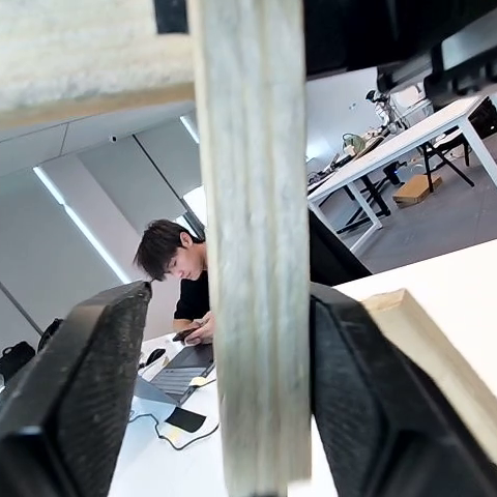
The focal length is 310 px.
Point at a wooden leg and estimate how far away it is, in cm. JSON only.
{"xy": [249, 40], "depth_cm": 5.9}
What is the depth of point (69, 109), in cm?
7.4
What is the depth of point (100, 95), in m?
0.072
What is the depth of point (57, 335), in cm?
7.1
